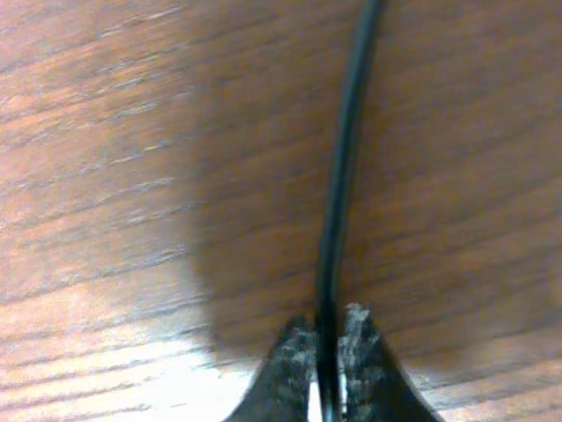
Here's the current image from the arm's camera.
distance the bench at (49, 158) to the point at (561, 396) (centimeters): 13
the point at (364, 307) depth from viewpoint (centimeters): 10
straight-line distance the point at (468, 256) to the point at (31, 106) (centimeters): 10
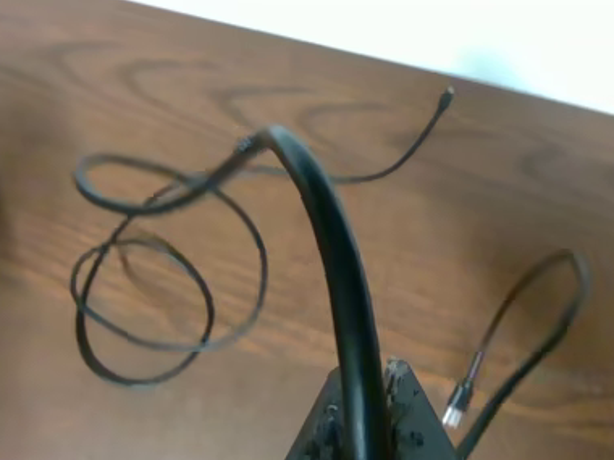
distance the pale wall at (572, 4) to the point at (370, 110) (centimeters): 22
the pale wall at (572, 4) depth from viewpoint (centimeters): 45
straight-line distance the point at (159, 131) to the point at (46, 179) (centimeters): 12
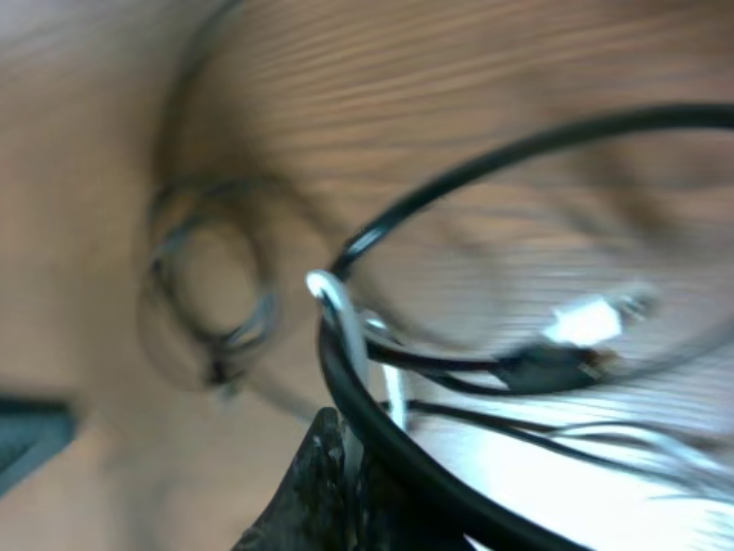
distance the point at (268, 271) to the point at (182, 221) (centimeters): 9
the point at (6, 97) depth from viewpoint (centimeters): 49
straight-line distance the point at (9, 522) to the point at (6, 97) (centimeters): 55
